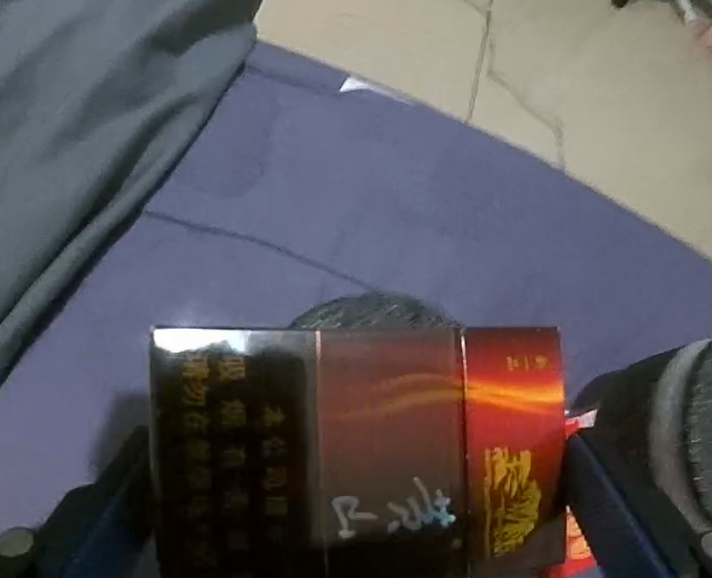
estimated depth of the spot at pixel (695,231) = 39.2 in
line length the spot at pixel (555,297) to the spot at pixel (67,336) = 6.9 in
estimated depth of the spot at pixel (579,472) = 3.8 in
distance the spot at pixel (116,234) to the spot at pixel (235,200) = 1.6 in
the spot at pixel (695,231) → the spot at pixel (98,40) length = 46.4 in
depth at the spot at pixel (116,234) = 6.1 in
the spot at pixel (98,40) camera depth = 6.1 in
